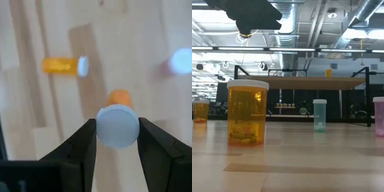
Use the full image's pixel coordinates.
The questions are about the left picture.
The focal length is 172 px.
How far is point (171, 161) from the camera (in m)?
0.062
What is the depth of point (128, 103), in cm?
15.3
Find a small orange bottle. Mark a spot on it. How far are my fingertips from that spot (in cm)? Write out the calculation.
Where the fingertips would meet: at (115, 126), depth ~ 10.9 cm
Small orange bottle: at (119, 98), depth ~ 14.7 cm
Ahead = object depth - fingertip depth = 14.7 - 10.9 = 3.8 cm
Right of the fingertips ~ 0.7 cm
Down from the fingertips ~ -1.7 cm
Distance = sqrt(ahead**2 + right**2 + down**2) = sqrt(3.8**2 + 0.7**2 + (-1.7)**2) = 4.2 cm
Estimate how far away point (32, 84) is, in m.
0.268
